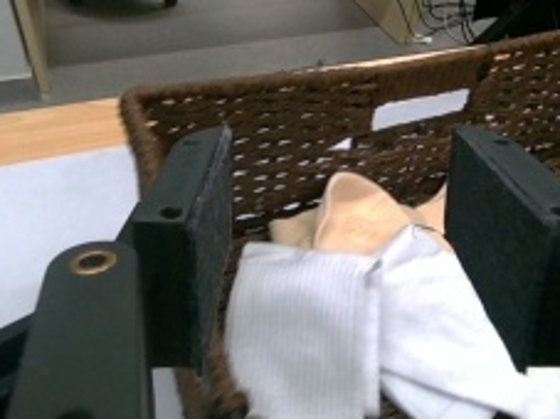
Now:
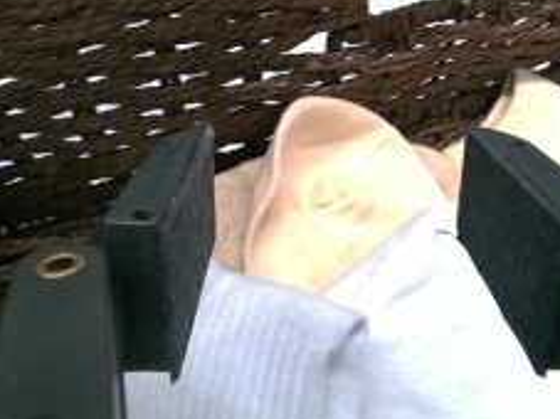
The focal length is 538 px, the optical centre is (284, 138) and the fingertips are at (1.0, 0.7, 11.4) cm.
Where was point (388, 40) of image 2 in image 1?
[382, 144]
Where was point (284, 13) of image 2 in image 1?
[331, 127]
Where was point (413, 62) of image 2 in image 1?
[396, 156]
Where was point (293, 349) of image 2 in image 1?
[349, 272]
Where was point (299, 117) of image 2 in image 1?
[337, 182]
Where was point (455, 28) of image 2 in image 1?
[417, 138]
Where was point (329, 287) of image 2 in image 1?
[362, 255]
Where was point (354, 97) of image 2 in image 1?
[365, 174]
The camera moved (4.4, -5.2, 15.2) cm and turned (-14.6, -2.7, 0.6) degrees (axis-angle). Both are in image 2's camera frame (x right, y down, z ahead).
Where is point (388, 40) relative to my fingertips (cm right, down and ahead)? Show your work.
Match in image 1: (382, 144)
Lens distortion: small
Corrected for the turn = (382, 144) rotated by (14.6, 2.7, -0.6) degrees = (411, 2)
Parallax in y = 2 - 40 = -38 px
Pixels from centre = 2 - 138 = -136 px
Depth = (focal length * move down - pixels from centre * move ahead) / parallax = (538 * (-5.2) - (-136) * 15.2) / (-38) = (-2797.6 - (-2067.2)) / (-38) = -730.4 / (-38) = 19.2 cm
Right of the camera = (x - centre x) * depth / focal length = (388 - 284) * 19.2 / 538 = 3.7 cm
Down from the camera = (y - centre y) * depth / focal length = (40 - 138) * 19.2 / 538 = -3.5 cm
From the fingertips = (right, down, depth) - fingertips = (3.7, -3.5, 19.2) - (1.0, 0.7, 11.4) = (2.7, -4.2, 7.8) cm
Would the fingertips close on that exact spot? no
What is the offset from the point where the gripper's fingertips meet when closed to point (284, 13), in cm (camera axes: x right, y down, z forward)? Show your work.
Match in image 1: (331, 127)
Lens distortion: small
Corrected for the turn = (331, 127) rotated by (14.6, 2.7, -0.6) degrees = (358, -15)
Parallax in x = 358 - 284 = 74 px
Pixels from centre = 358 - 284 = 74 px
Depth = (focal length * move right - pixels from centre * move ahead) / parallax = (538 * 4.4 - 74 * 15.2) / 74 = (2367.2 - 1124.8) / 74 = 1242.4 / 74 = 16.8 cm
Right of the camera = (x - centre x) * depth / focal length = (284 - 284) * 16.8 / 538 = 0.0 cm
Down from the camera = (y - centre y) * depth / focal length = (13 - 138) * 16.8 / 538 = -3.9 cm
From the fingertips = (right, down, depth) - fingertips = (0.0, -3.9, 16.8) - (1.0, 0.7, 11.4) = (-1.0, -4.6, 5.4) cm
Would the fingertips close on that exact spot? no
